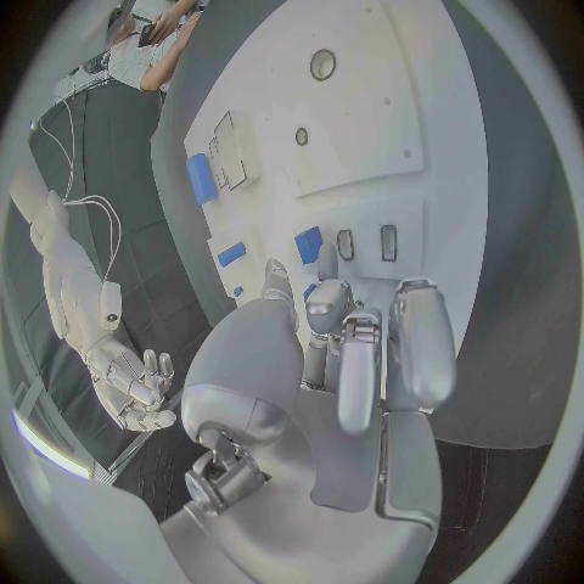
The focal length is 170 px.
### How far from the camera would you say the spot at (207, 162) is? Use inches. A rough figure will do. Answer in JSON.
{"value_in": 8}

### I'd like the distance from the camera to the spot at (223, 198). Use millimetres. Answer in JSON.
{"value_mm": 222}

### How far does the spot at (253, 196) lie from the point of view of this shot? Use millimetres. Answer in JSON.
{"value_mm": 182}

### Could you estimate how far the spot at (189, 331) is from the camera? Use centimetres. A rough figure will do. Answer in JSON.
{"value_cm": 96}

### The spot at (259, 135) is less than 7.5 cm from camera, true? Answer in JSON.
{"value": false}

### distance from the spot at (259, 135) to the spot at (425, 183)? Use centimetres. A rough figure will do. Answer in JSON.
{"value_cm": 15}

